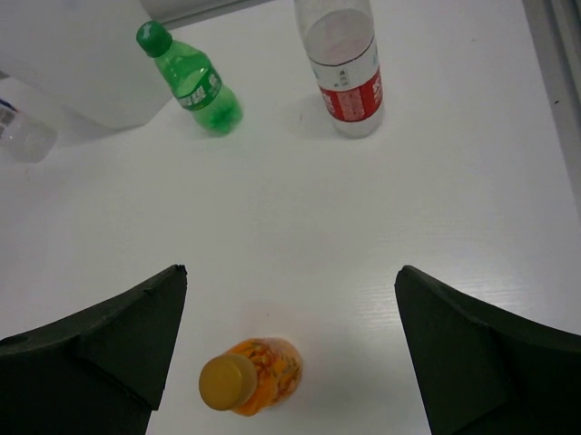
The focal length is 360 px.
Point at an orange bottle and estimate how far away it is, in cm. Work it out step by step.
Pixel: (257, 373)
Edge pixels: (236, 345), (264, 407)
Span in pixels = √((264 − 236)² + (407 − 345)²) = 68 px
Real span ≈ 5.7 cm
Distance from the camera = focal length × real span ÷ span in pixels = 360 × 5.7 ÷ 68 = 30.2 cm
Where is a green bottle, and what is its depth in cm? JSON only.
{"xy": [186, 68], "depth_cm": 38.2}
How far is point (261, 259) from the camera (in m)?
0.414
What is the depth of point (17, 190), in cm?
57.9
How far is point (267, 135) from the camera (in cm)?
46.1
